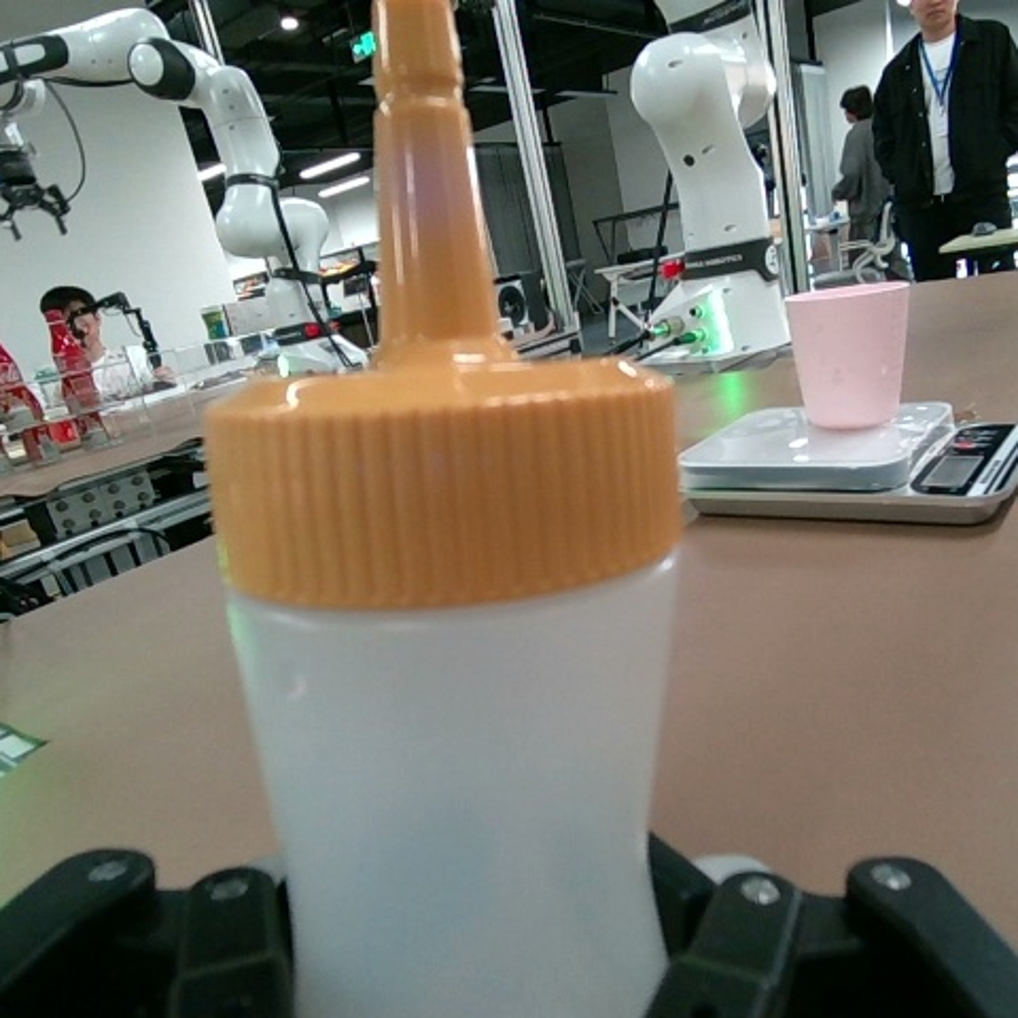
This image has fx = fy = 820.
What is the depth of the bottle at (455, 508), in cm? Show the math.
Real span ≈ 5.3 cm
Edge pixels: (215, 508), (679, 508)
Span in pixels = 679 - 215 = 464 px
Distance = focal length × real span / span in pixels = 820 × 5.3 / 464 = 9.4 cm
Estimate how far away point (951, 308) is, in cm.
119.3
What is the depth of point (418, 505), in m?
0.082
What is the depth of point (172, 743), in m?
0.373
